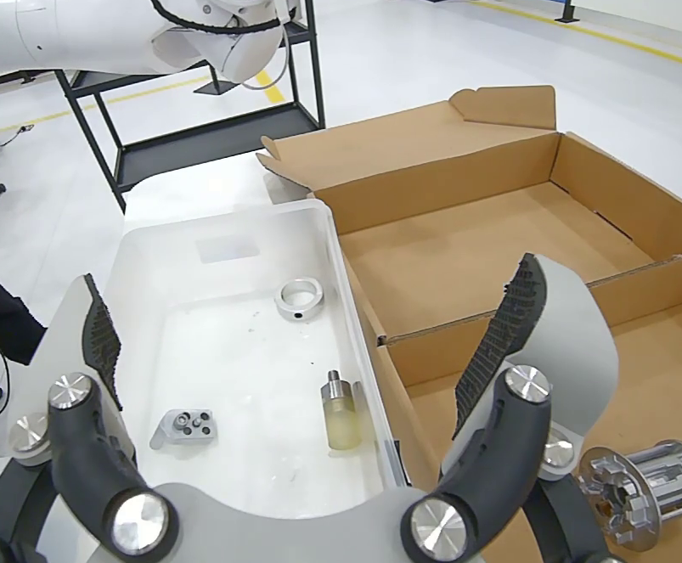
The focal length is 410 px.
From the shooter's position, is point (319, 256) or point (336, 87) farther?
point (336, 87)

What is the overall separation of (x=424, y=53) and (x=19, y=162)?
3.00 m

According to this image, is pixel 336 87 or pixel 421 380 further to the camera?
pixel 336 87

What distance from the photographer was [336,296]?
0.39 meters

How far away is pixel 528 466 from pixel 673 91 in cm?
304.9

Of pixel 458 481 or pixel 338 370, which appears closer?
pixel 458 481

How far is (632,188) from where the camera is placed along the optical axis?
425mm

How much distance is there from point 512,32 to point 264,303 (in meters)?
3.75

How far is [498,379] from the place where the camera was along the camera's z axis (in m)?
0.08

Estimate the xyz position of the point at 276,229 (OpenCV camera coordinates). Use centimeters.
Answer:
(-6.6, -4.5, 38.8)

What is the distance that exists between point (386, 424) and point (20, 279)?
1.99m

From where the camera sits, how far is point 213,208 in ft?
1.81

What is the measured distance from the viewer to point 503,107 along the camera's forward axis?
1.888 ft

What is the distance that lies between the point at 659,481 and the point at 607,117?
2422 mm

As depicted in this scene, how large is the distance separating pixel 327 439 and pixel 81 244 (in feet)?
6.22

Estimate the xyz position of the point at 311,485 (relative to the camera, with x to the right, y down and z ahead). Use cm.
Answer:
(-2.4, 14.5, 29.4)

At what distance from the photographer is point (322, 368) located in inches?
14.05

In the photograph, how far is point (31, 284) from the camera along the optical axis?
1.61 meters

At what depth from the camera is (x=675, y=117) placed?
2.04 meters

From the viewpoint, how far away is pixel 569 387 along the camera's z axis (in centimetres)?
8.5

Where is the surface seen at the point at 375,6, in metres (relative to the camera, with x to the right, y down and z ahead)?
(0.357, -2.970, 4.268)

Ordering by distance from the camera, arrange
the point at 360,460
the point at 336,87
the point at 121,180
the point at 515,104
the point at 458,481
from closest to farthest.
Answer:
the point at 458,481, the point at 360,460, the point at 515,104, the point at 121,180, the point at 336,87

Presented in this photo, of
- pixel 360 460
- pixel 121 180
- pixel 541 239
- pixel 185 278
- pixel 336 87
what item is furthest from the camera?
pixel 336 87
